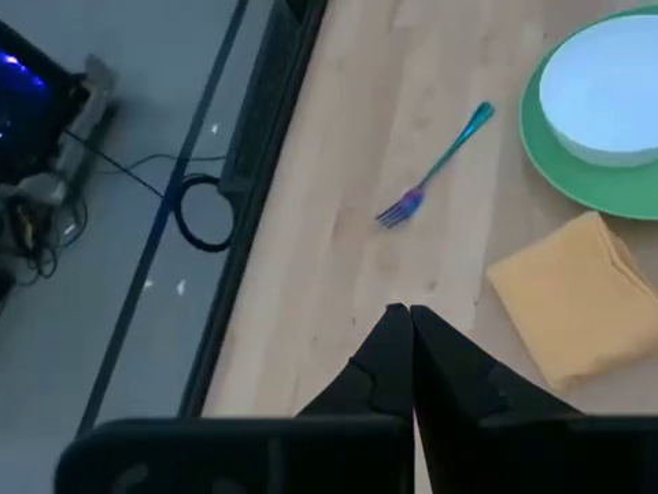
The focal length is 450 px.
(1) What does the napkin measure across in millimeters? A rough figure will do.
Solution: 112
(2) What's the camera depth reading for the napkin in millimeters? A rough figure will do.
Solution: 379
